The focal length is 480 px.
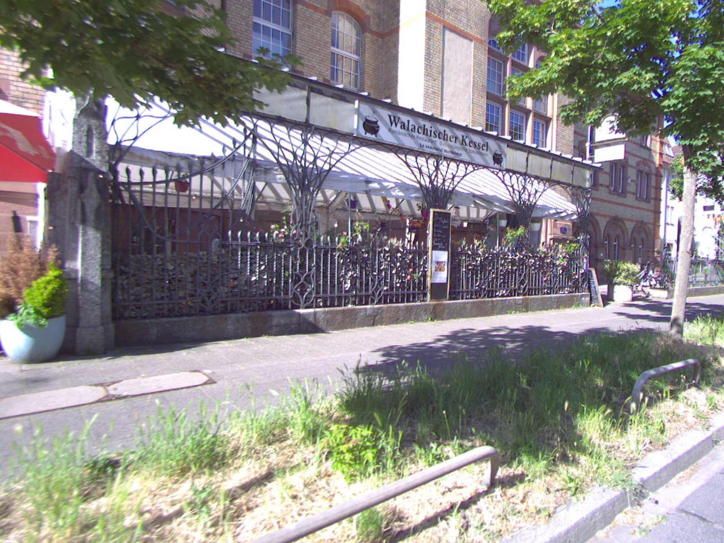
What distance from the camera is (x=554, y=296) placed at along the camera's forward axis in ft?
37.4

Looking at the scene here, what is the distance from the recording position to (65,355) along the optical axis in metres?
5.06

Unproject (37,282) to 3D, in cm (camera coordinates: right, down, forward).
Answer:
(-313, 10, 480)

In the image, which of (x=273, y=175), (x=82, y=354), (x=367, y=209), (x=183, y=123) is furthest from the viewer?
(x=367, y=209)

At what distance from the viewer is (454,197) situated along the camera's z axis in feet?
30.6

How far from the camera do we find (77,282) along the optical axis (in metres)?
5.34

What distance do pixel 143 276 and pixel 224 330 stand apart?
1.19 meters

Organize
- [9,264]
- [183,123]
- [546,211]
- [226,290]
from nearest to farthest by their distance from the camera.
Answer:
[183,123]
[9,264]
[226,290]
[546,211]

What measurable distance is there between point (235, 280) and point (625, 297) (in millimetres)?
12356

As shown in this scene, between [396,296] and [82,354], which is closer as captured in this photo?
[82,354]

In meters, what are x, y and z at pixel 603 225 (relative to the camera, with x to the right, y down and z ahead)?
(13.13, -2.36, 24.97)

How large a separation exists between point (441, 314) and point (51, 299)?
616 cm

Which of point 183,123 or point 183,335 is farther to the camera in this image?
point 183,335

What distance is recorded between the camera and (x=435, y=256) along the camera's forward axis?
8.98m

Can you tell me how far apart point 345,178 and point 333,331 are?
2.44m

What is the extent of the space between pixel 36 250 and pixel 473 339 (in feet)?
17.6

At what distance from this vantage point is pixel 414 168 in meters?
8.60

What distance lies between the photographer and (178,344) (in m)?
5.85

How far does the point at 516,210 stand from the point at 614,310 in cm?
344

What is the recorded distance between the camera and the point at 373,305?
800cm

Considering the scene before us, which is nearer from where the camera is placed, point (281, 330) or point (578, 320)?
point (281, 330)

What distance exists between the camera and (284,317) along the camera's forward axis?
23.0 feet

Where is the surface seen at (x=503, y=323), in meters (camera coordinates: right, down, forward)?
(2.58, 0.91, 8.52)
